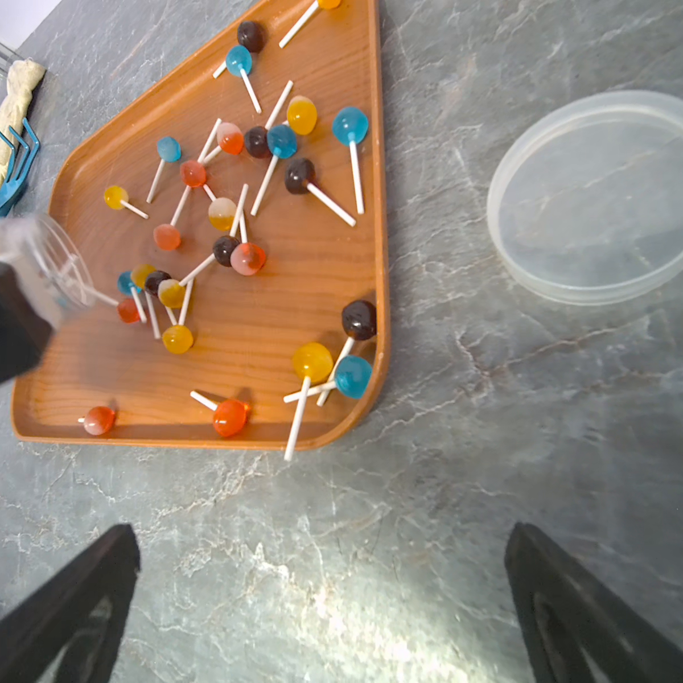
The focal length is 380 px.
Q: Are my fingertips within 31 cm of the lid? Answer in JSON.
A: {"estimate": true}
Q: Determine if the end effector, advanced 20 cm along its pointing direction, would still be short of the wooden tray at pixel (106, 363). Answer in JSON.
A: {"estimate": false}
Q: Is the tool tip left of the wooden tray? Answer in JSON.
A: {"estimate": false}
